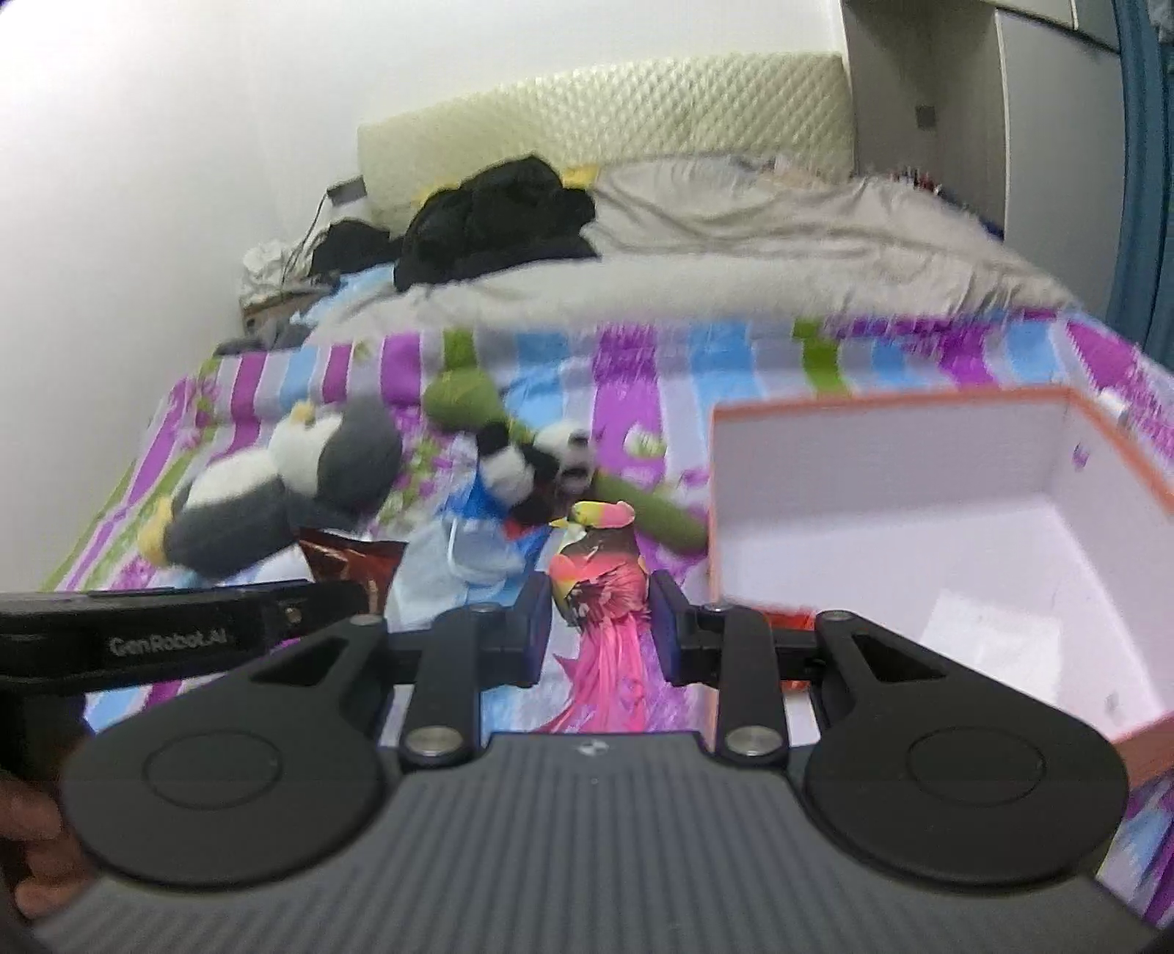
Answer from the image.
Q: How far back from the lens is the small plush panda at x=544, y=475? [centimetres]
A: 47.7 cm.
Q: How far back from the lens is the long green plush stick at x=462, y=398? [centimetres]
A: 65.0 cm.
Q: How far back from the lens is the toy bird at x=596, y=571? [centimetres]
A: 15.2 cm.
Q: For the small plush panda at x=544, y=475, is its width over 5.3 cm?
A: Yep.
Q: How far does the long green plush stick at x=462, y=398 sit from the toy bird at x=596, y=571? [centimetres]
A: 53.5 cm.
